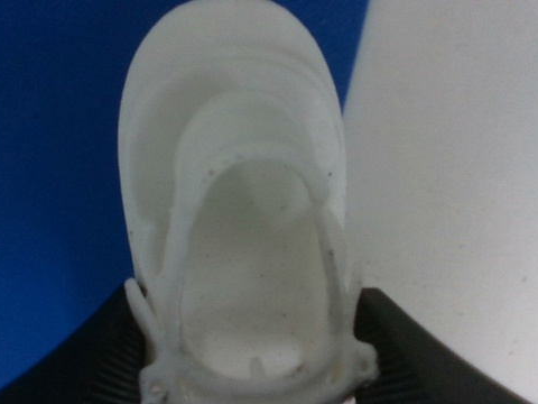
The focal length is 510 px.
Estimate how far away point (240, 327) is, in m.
0.13
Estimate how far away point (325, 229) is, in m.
0.15
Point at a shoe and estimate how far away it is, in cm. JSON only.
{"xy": [243, 287], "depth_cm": 13.5}
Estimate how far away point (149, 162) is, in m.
0.14
